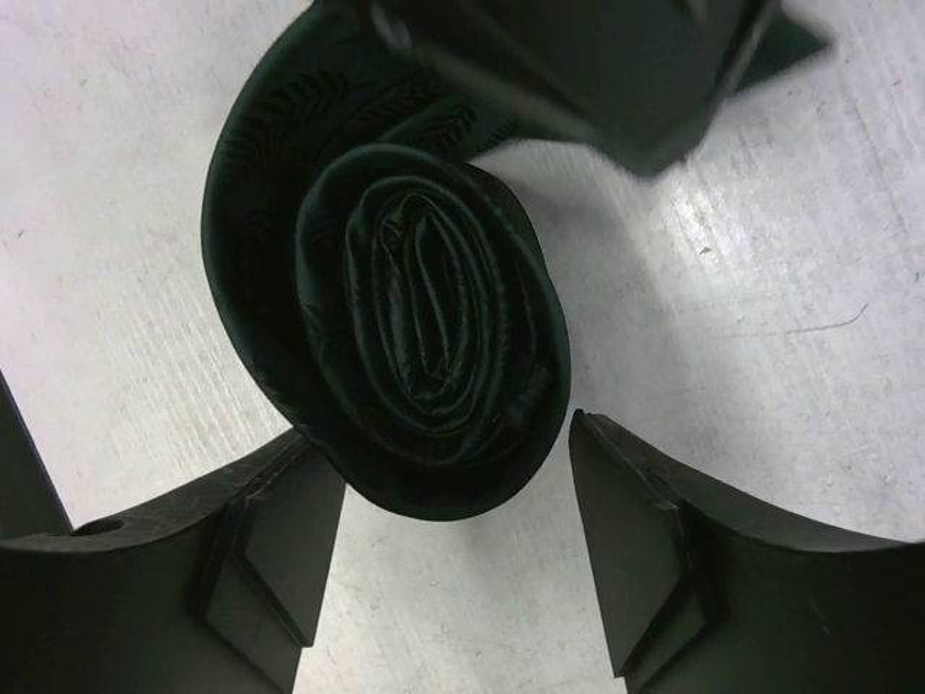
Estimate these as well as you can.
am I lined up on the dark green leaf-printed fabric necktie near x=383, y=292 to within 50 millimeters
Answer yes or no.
Yes
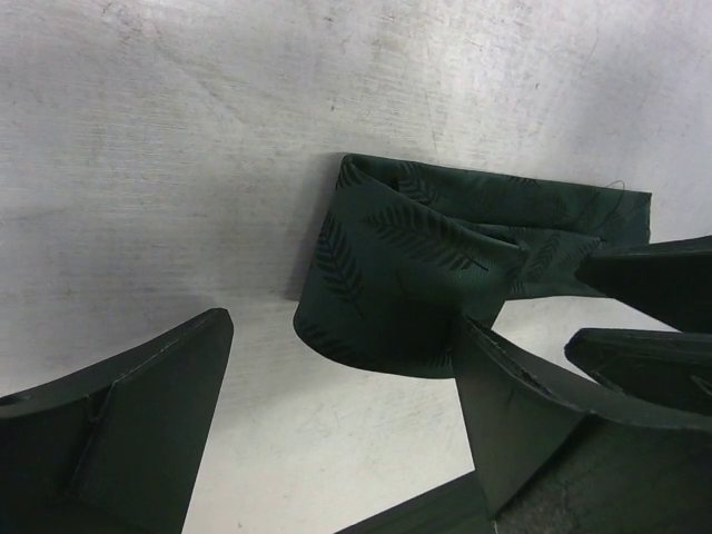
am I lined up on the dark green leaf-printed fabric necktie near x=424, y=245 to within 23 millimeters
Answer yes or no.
No
